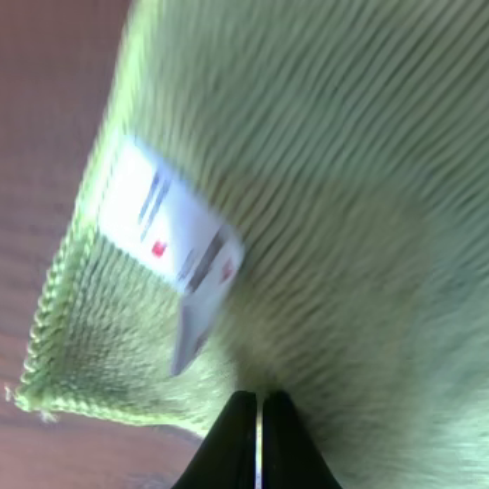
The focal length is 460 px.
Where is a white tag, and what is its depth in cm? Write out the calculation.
Position in the image: (160, 225)
Endpoints: (123, 142), (213, 320)
Apparent size = sqrt((213 - 123)^2 + (320 - 142)^2) = 199 px
Physical size: about 3.7 cm
Depth = focal length * physical size / apparent size = 460 * 3.7 / 199 = 8.6 cm
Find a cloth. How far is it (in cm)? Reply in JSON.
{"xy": [439, 148], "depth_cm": 7.0}
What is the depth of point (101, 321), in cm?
9.5
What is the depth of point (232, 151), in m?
0.08
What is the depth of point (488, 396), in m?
0.09
